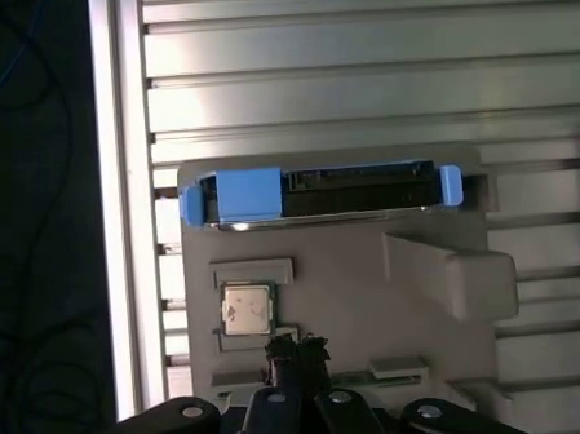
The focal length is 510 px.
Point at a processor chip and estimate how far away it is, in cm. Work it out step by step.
Location: (247, 302)
Endpoints: (222, 309), (271, 309)
Apparent span = 271 − 222 = 49 px
Physical span ≈ 3.3 cm
Distance = focal length × physical span / apparent span = 510 × 3.3 / 49 = 34.3 cm
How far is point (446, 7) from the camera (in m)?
0.376
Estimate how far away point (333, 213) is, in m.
0.213
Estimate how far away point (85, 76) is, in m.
1.183
